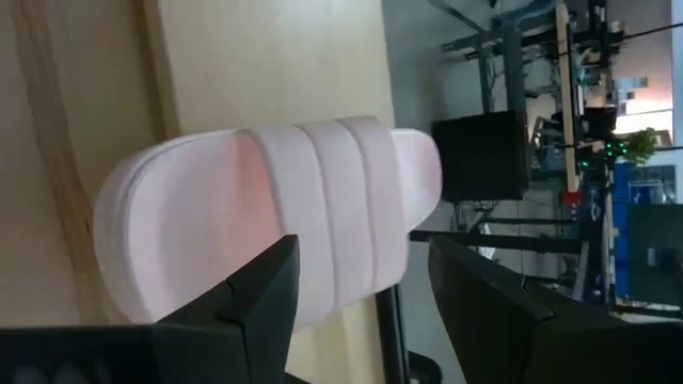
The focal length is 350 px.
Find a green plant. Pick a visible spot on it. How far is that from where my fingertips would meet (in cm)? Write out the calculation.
Where the fingertips would meet: pixel (373, 248), depth: about 10.9 cm
Green plant: pixel (641, 142), depth: about 218.3 cm
Forward = object depth - fingertip depth = 218.3 - 10.9 = 207.4 cm
Right of the fingertips: about 190.4 cm
Down from the fingertips: about -31.4 cm
Straight-line distance = sqrt(forward^2 + right^2 + down^2) = sqrt(207.4^2 + 190.4^2 + (-31.4)^2) = 283.3 cm
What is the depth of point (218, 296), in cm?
6.9
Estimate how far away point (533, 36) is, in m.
2.51
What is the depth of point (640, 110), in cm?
368.2
